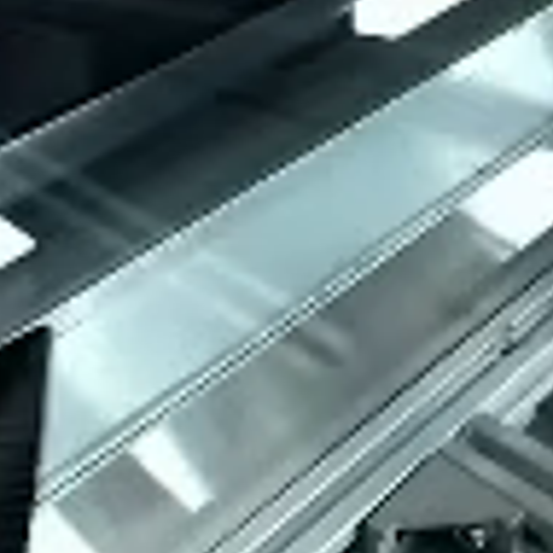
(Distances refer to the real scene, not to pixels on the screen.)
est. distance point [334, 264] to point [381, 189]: 21 mm
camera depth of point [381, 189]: 324 mm
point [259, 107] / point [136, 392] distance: 65 mm
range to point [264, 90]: 299 mm
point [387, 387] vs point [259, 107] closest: point [259, 107]
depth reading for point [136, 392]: 288 mm
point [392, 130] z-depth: 318 mm
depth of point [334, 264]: 323 mm
